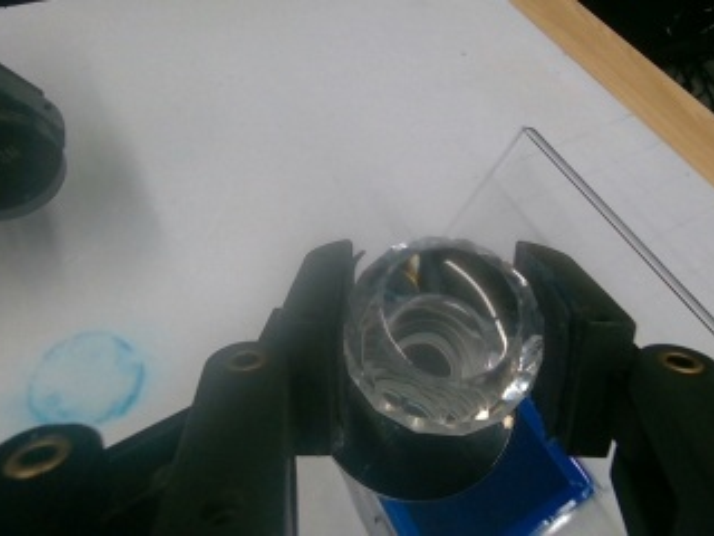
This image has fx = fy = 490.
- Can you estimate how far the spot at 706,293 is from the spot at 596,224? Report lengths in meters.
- 0.074 m
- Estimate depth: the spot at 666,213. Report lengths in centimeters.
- 30.2 cm
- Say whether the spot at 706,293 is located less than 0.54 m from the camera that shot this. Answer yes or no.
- yes
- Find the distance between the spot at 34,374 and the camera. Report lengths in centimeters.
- 23.0 cm
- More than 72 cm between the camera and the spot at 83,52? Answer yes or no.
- no
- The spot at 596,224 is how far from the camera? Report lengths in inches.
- 11.5 in
